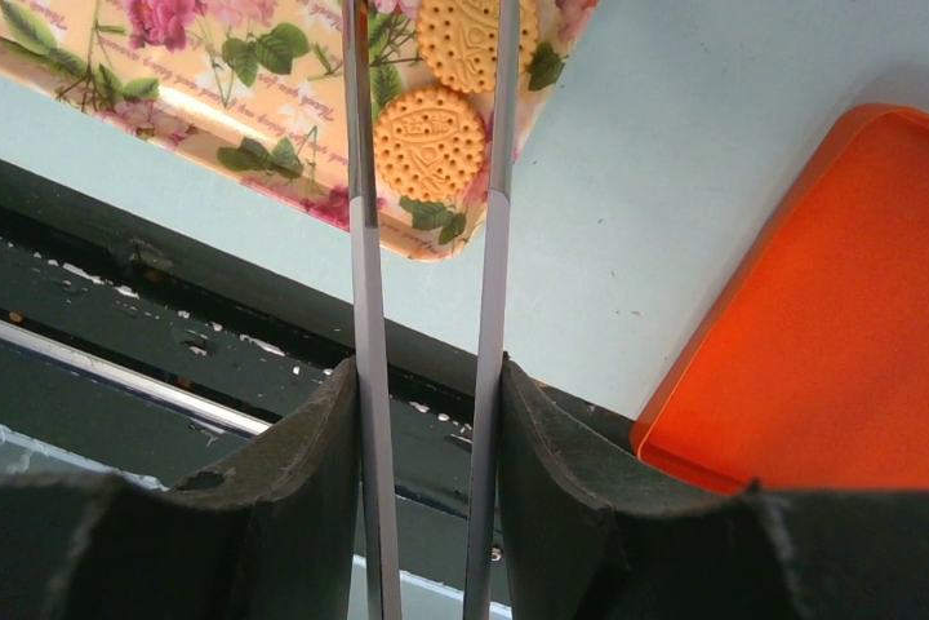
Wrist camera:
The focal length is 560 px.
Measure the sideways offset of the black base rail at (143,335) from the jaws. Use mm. Approximately 154mm left.
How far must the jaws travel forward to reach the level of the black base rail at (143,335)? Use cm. About 9.4cm, forward only.
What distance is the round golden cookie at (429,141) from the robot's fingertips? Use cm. 12.1cm in a straight line.
